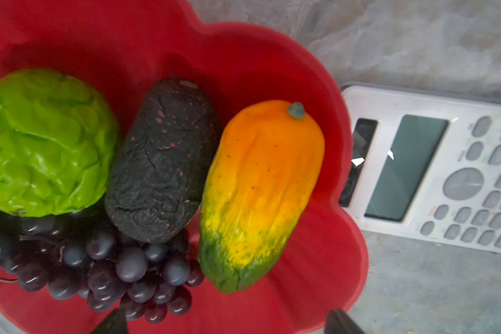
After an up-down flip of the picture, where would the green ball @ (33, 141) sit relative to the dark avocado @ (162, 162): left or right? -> left
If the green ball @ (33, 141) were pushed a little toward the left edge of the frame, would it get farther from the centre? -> yes
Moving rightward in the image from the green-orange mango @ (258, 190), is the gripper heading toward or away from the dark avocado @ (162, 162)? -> away from
